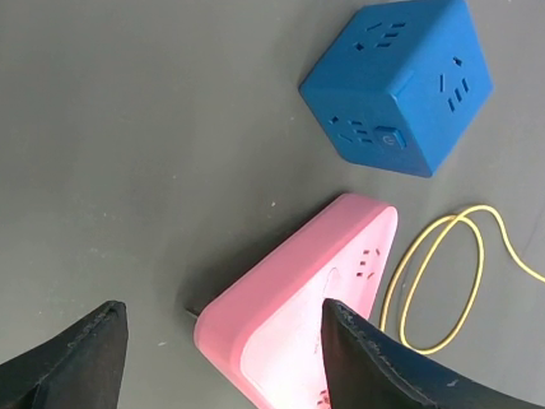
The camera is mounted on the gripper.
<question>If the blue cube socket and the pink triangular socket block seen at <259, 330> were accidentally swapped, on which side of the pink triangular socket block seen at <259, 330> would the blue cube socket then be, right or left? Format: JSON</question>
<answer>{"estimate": "left"}</answer>
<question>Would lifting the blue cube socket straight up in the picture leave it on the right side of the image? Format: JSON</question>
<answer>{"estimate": "yes"}</answer>
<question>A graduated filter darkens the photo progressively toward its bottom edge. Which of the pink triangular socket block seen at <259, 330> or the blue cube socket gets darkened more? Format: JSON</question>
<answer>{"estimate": "the pink triangular socket block"}</answer>
